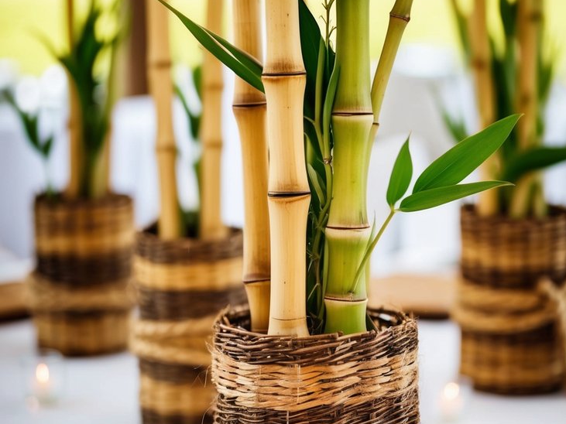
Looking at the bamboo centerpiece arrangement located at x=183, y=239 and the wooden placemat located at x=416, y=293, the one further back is the wooden placemat.
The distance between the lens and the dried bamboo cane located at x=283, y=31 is one hundred three centimetres.
